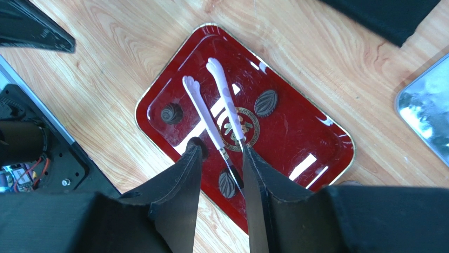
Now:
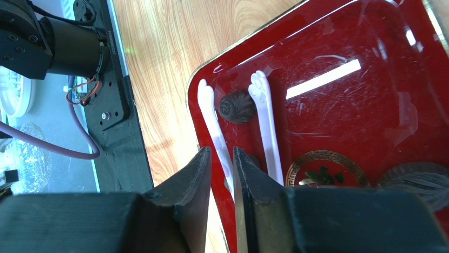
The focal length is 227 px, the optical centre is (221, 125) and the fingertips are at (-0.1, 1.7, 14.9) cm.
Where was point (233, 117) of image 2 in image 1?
[172, 118]
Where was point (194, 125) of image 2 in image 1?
[151, 138]
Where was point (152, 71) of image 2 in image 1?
[97, 127]
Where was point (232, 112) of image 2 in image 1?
[171, 115]
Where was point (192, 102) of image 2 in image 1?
[143, 122]
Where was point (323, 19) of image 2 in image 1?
[194, 51]
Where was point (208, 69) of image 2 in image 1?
[144, 101]
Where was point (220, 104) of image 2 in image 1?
[161, 115]
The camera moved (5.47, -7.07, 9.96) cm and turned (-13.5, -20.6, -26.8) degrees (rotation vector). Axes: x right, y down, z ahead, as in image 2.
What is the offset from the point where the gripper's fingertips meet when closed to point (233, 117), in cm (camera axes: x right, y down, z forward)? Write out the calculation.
Match in image 1: (172, 118)
Lens distortion: small
Corrected for the turn = (172, 118) rotated by (13.5, 20.6, 26.8) degrees = (273, 62)
Shift in y = 62 − 117 = -55 px
Pixels from centre = 62 − 125 = -63 px
Depth = (focal length × move down − pixels from centre × move ahead) ÷ shift = (227 × (-7.07) − (-63) × 9.96) ÷ (-55) = (-1604.89 − (-627.48)) ÷ (-55) = -977.41 ÷ (-55) = 17.8 cm
Right of the camera = (x − centre x) × depth ÷ focal length = (233 − 221) × 17.8 ÷ 227 = 0.9 cm
Down from the camera = (y − centre y) × depth ÷ focal length = (117 − 125) × 17.8 ÷ 227 = -0.6 cm
From the fingertips = (right, down, depth) − fingertips = (0.9, -0.6, 17.8) − (-0.1, 1.7, 14.9) = (1.0, -2.3, 2.9) cm
Between the fingers? no
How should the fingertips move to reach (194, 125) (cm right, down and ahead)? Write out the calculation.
Match in image 1: (151, 138)
Lens distortion: small
Corrected for the turn = (151, 138) rotated by (13.5, 20.6, 26.8) degrees = (246, 72)
Shift in y = 72 − 125 = -53 px
Pixels from centre = 72 − 125 = -53 px
Depth = (focal length × move down − pixels from centre × move ahead) ÷ shift = (227 × (-7.07) − (-53) × 9.96) ÷ (-53) = (-1604.89 − (-527.88)) ÷ (-53) = -1077.01 ÷ (-53) = 20.3 cm
Right of the camera = (x − centre x) × depth ÷ focal length = (194 − 221) × 20.3 ÷ 227 = -2.4 cm
Down from the camera = (y − centre y) × depth ÷ focal length = (125 − 125) × 20.3 ÷ 227 = 0.0 cm
From the fingertips = (right, down, depth) − fingertips = (-2.4, 0.0, 20.3) − (-0.1, 1.7, 14.9) = (-2.3, -1.7, 5.4) cm
Between the fingers? no
